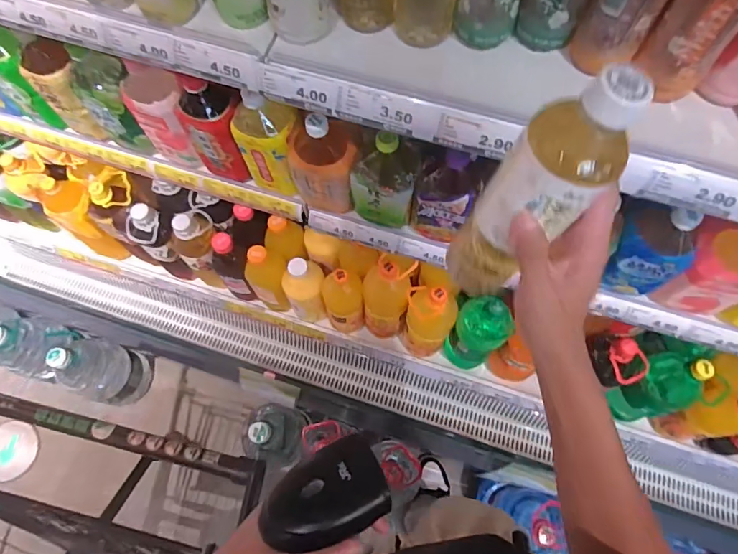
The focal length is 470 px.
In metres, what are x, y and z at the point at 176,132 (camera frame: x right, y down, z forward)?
(-0.303, -0.227, 0.746)

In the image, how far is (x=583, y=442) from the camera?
37.1 cm

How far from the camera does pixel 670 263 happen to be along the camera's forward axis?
61.3 centimetres

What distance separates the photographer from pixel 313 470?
1.117ft

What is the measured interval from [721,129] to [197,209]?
0.90 meters

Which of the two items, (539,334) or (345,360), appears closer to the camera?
(539,334)

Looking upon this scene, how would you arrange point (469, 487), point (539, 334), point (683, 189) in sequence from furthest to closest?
1. point (469, 487)
2. point (683, 189)
3. point (539, 334)

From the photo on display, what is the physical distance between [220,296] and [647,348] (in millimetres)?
954

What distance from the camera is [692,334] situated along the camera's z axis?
0.73 m

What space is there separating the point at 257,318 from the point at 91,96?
601mm

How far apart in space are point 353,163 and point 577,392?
44.8 centimetres

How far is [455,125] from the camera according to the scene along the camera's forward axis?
49.7cm

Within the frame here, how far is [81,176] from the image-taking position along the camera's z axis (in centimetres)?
103.3

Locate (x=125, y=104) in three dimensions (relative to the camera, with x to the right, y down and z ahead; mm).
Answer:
(-371, -263, 723)

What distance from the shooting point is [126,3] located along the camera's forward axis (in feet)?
1.75

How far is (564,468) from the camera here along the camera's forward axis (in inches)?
15.55

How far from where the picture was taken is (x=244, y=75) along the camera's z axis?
0.53 meters

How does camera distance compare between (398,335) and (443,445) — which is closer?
(398,335)

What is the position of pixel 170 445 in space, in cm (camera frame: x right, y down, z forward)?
(-24.3, 20.7, 58.2)

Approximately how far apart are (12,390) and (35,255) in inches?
20.29

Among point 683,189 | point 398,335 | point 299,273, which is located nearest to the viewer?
point 683,189

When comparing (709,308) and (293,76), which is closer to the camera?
(293,76)

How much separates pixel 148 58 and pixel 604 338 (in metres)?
0.85
